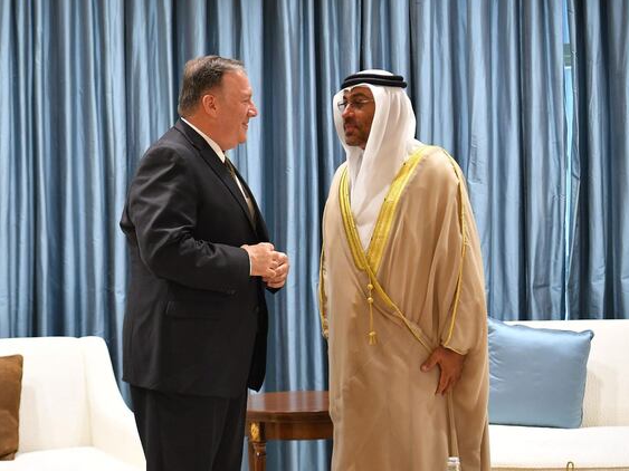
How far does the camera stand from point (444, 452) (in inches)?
125

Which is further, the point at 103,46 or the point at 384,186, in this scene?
the point at 103,46

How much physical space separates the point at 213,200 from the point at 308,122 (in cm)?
185

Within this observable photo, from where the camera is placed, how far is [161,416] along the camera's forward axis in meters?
2.77

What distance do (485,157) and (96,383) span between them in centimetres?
190

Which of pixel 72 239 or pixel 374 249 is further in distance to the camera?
pixel 72 239

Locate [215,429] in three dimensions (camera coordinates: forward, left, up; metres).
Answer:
(2.78, 0.26, -0.51)

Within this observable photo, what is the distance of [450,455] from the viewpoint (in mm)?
3199

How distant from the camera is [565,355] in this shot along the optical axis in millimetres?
4052

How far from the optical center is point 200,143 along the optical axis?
289 cm

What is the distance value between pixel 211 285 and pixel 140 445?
110 cm

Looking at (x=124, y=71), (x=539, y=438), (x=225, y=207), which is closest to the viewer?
(x=225, y=207)

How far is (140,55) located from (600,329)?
2.22 metres

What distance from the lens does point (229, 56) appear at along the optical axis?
460 centimetres

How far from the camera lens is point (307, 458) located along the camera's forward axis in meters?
4.62

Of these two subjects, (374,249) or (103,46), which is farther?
(103,46)

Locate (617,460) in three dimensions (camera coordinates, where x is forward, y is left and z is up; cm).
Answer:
(355, -101, -75)

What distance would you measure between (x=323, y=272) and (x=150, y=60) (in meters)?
1.53

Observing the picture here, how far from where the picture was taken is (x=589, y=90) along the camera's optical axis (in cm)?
463

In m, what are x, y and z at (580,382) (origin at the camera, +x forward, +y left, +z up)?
(4.06, -1.01, -0.56)

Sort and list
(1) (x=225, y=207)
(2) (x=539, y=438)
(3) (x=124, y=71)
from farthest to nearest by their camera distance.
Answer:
(3) (x=124, y=71) > (2) (x=539, y=438) > (1) (x=225, y=207)

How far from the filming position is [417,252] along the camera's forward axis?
319 cm

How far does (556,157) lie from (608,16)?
67 cm
